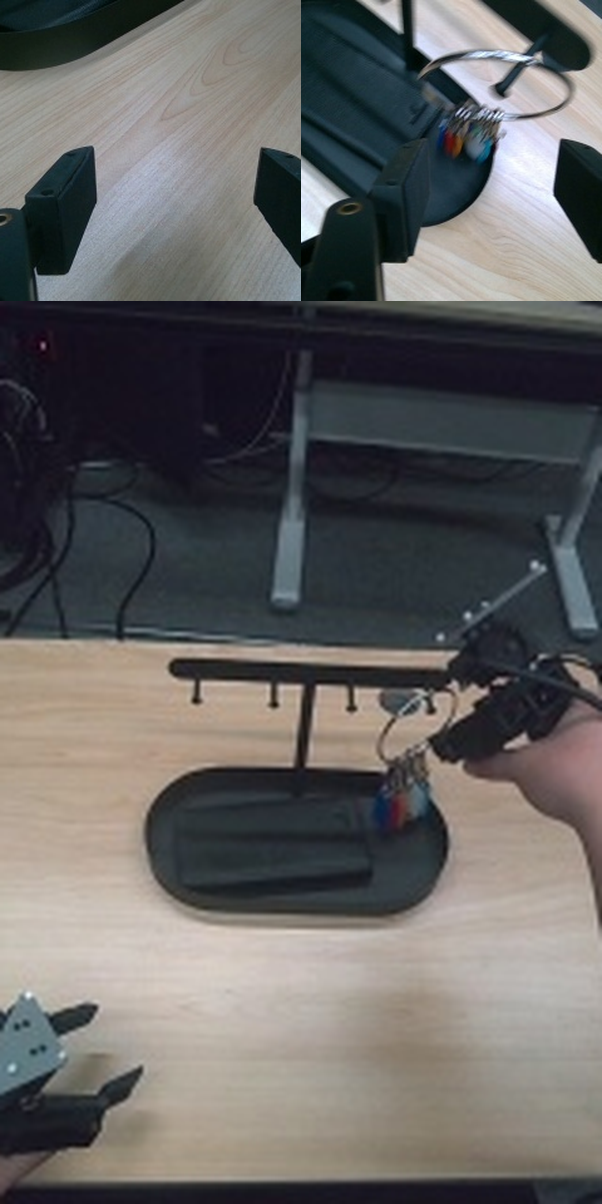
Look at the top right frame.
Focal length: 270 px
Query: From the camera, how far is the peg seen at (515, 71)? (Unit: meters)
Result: 0.129 meters
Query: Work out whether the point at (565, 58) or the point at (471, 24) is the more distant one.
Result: the point at (471, 24)
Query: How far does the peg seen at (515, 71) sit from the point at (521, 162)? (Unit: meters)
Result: 0.192 meters
